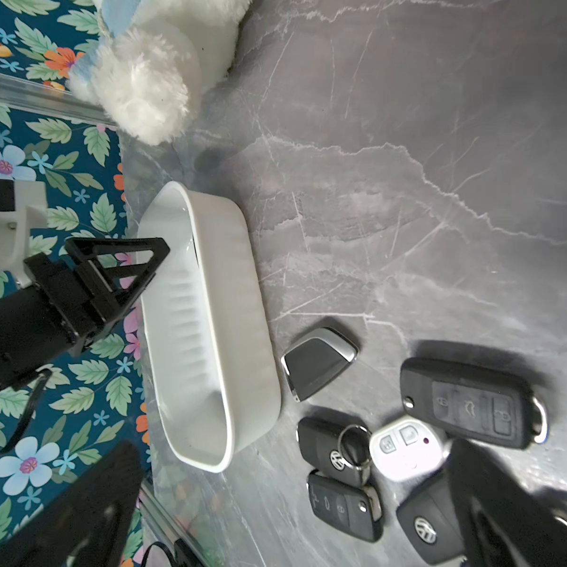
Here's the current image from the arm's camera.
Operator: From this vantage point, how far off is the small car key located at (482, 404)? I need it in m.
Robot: About 0.156 meters.
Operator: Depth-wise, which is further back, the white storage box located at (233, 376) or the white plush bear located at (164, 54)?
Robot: The white storage box is deeper.
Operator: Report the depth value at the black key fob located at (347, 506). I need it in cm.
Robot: It's 22.5 centimeters away.
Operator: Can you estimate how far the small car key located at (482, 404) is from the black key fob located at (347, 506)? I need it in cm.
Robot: Around 12.7 centimeters, point to point.
